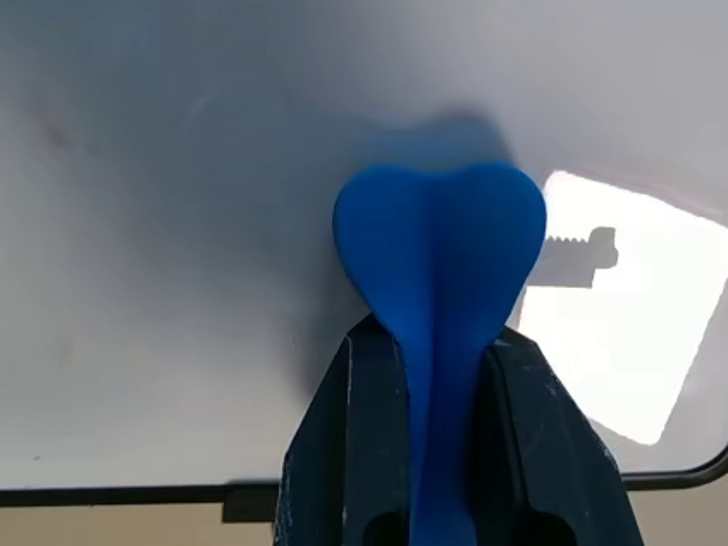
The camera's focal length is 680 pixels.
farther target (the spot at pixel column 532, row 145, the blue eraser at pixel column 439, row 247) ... the spot at pixel column 532, row 145
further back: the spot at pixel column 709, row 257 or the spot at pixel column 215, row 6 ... the spot at pixel column 709, row 257
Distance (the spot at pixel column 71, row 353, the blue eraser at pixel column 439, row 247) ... 9.2 centimetres
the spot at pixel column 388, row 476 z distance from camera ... 8.0 centimetres
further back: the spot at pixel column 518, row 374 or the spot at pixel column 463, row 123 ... the spot at pixel column 463, row 123
